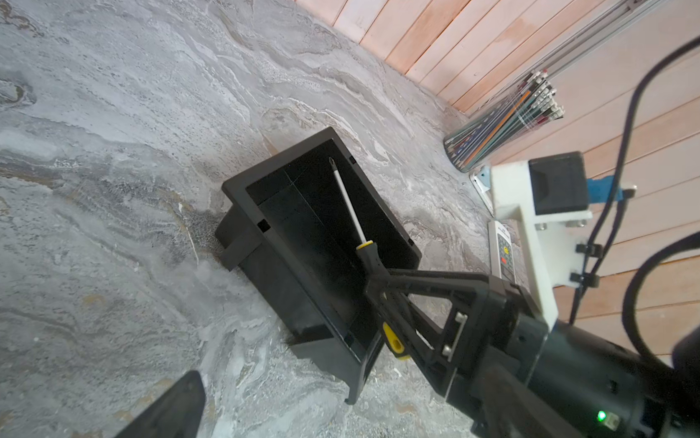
**Question:** How far into the scene is pixel (393, 126), counting from the camera?
a) 487 millimeters
b) 895 millimeters
**Answer:** a) 487 millimeters

**Question:** what is distance of pixel (481, 294) to the camera
a) 94 millimeters
b) 164 millimeters
**Answer:** b) 164 millimeters

**Question:** Could you check if pixel (59, 125) is closer to the camera than 100 millimeters?
a) No
b) Yes
**Answer:** a) No

**Question:** Straight-line distance, pixel (393, 126) to pixel (481, 294)?
a) 549 millimeters
b) 374 millimeters
c) 805 millimeters
**Answer:** b) 374 millimeters

**Question:** Tell me the distance from the camera to pixel (235, 310).
a) 117 millimeters
b) 222 millimeters
**Answer:** b) 222 millimeters

**Question:** What's the range from the camera to pixel (678, 80)?
a) 535 millimeters
b) 256 millimeters
**Answer:** a) 535 millimeters

